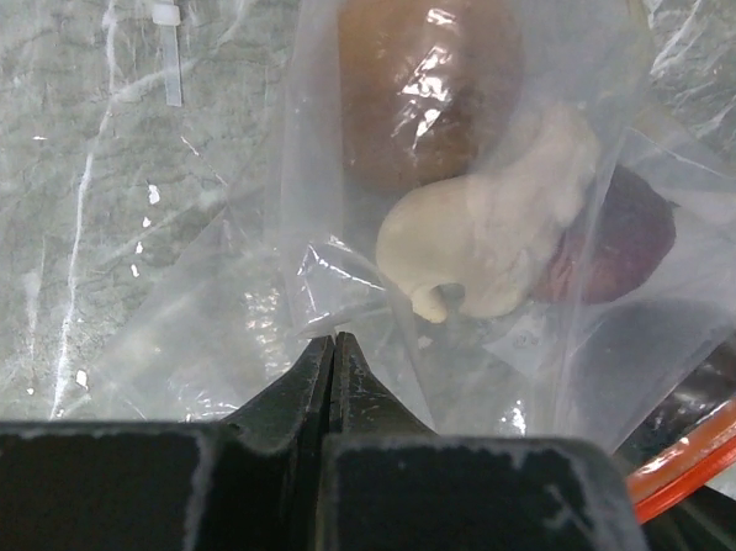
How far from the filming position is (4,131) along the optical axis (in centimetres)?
15.8

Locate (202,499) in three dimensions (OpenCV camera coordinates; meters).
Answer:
(-0.012, 0.017, 0.035)

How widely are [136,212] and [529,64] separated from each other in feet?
0.537

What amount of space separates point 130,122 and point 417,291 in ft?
0.417

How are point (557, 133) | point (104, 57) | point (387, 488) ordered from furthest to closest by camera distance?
1. point (557, 133)
2. point (104, 57)
3. point (387, 488)

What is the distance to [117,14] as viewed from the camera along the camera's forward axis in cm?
15.4

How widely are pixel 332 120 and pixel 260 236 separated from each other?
5.2cm

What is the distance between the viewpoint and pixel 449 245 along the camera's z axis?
0.195 metres

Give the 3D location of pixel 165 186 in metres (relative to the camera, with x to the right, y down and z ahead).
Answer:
(-0.074, -0.032, 0.175)

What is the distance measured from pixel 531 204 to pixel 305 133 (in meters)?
0.101

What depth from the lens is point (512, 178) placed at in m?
0.200

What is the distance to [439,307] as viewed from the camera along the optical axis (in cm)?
21.9

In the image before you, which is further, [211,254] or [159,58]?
[211,254]

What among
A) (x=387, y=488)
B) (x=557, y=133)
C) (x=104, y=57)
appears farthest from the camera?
(x=557, y=133)

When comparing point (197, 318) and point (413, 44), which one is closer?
point (413, 44)

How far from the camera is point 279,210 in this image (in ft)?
0.617

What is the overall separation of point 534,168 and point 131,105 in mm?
157

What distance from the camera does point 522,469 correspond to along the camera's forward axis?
0.033 m

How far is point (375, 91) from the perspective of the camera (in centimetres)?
17.6

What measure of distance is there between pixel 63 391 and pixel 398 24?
0.193m

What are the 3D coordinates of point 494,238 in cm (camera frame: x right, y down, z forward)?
(5.4, -1.6, 20.7)

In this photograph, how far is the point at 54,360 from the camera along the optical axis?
0.613ft

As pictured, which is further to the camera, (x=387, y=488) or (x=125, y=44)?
(x=125, y=44)
